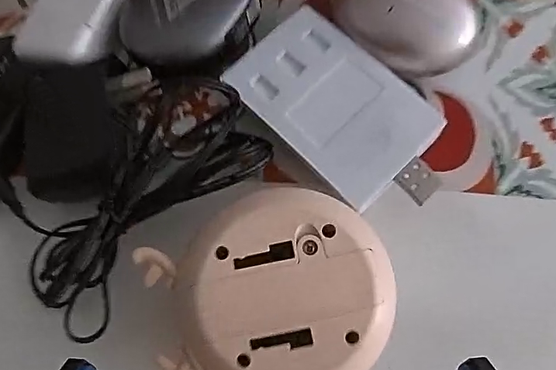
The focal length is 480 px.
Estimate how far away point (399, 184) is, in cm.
16.5
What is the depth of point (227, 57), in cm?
18.4
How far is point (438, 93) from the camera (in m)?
0.183
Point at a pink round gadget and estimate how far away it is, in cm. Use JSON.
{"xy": [287, 289], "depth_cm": 14.2}
